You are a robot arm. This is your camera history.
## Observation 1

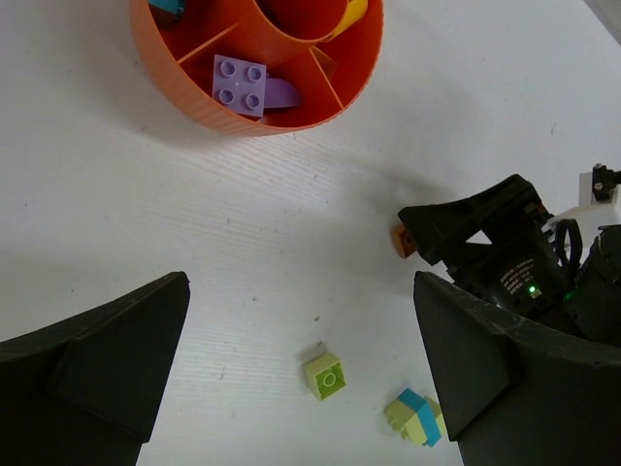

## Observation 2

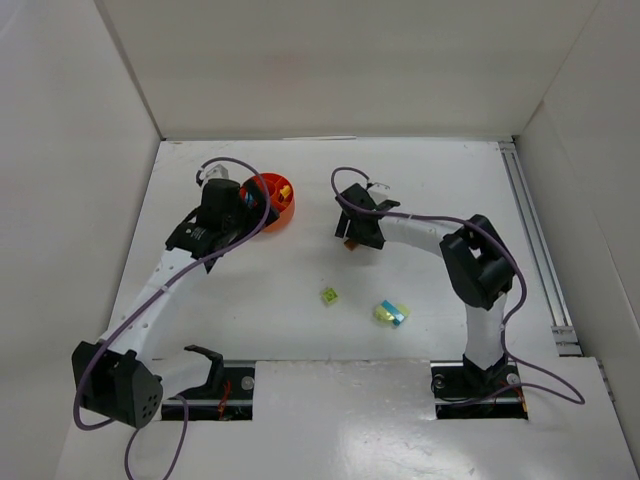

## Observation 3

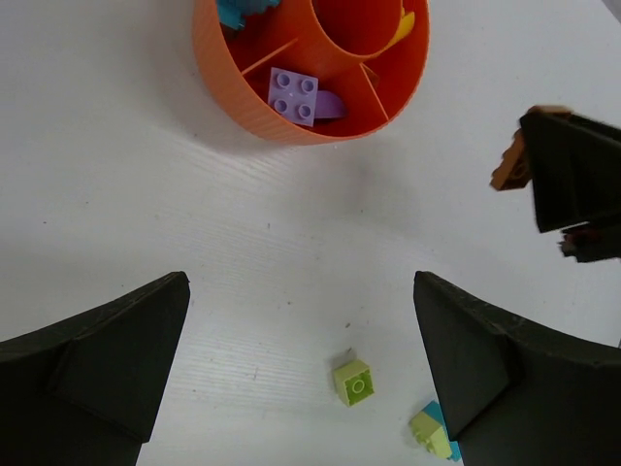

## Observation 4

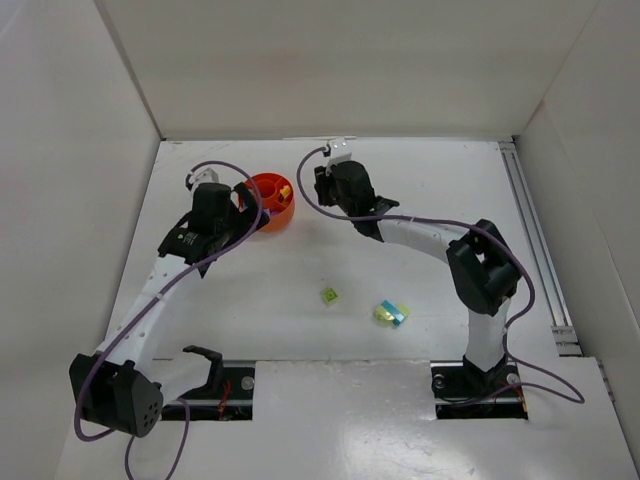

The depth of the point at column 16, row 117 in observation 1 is 236 millimeters.
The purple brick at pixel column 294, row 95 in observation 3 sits 239 millimeters from the camera.
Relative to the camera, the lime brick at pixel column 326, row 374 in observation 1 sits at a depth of 362 millimeters.
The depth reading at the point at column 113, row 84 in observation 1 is 259 millimeters.
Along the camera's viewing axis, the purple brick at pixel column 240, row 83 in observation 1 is 225 millimeters out.
